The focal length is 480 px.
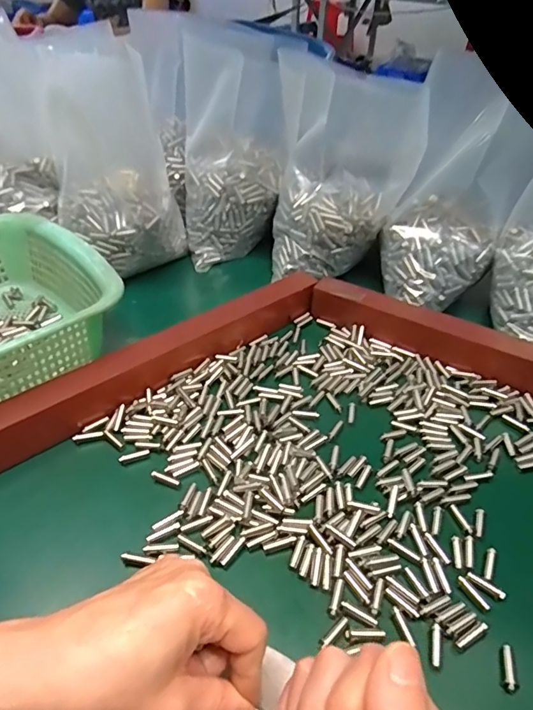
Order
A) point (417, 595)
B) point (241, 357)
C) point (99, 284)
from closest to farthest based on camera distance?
point (417, 595) < point (99, 284) < point (241, 357)

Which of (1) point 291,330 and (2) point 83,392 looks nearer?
(2) point 83,392

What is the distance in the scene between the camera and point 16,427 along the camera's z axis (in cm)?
32.2

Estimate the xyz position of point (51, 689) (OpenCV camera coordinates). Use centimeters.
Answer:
(-8.2, 12.7, 18.2)

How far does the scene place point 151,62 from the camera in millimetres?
534

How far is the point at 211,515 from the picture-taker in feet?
1.011

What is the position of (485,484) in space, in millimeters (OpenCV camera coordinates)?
(152, 90, 332)

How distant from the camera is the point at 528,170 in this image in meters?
0.398

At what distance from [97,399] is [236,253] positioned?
269mm

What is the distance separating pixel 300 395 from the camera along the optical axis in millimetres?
394

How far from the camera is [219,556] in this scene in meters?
0.288

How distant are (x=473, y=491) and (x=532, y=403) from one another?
0.110 m

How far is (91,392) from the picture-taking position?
35.4 cm

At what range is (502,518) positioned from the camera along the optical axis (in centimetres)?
31.2

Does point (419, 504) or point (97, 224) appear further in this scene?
point (97, 224)

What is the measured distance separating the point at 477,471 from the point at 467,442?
0.026m

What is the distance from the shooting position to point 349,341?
17.40 inches

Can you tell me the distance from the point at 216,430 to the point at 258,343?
0.107 metres

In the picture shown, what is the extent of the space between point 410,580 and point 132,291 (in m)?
0.380

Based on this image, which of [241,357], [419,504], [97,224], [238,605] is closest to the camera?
[238,605]

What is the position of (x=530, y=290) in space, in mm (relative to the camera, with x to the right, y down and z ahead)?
(227, -56, 412)

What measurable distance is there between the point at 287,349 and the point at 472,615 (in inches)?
9.73

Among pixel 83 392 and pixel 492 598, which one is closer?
pixel 492 598
